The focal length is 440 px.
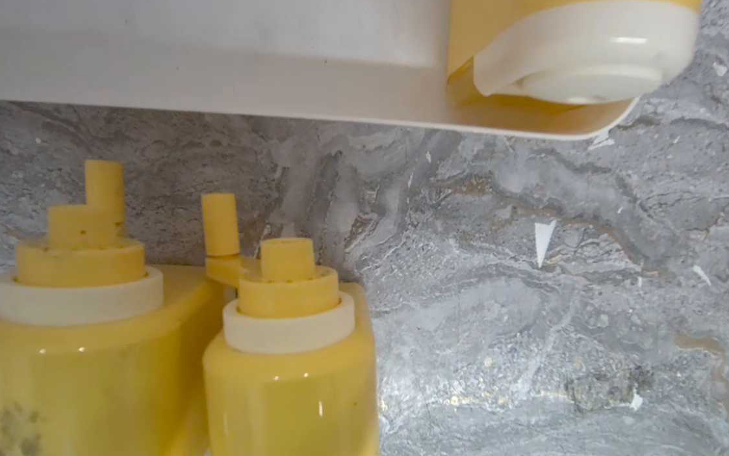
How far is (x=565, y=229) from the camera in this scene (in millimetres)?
186

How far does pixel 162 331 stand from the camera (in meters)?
0.115

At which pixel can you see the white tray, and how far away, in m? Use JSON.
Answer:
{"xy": [133, 3], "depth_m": 0.170}

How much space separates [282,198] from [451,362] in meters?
0.099

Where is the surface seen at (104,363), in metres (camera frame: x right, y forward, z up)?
(-0.058, 0.104, -0.029)

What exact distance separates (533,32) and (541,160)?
0.089 meters

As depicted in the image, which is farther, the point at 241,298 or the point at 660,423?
the point at 660,423

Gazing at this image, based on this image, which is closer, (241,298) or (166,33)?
(241,298)

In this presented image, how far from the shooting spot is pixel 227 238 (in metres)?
0.151

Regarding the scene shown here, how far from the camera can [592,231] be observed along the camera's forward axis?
0.614ft

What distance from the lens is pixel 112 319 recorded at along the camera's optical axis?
0.109m

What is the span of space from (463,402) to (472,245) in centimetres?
6.9

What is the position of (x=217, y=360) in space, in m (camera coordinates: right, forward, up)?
(-0.036, 0.110, -0.031)

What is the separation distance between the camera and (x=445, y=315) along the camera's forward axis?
0.189 meters

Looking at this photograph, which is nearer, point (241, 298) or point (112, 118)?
point (241, 298)

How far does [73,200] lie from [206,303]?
0.248 ft

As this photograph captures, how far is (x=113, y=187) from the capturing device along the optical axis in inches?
6.08

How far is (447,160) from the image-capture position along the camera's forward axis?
18.1cm
